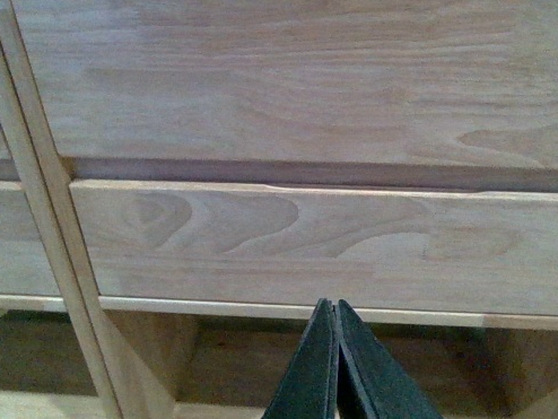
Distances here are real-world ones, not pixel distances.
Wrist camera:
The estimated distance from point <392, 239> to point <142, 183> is 0.24 m.
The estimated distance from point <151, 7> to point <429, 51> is 0.21 m.
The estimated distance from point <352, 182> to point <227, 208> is 0.12 m.
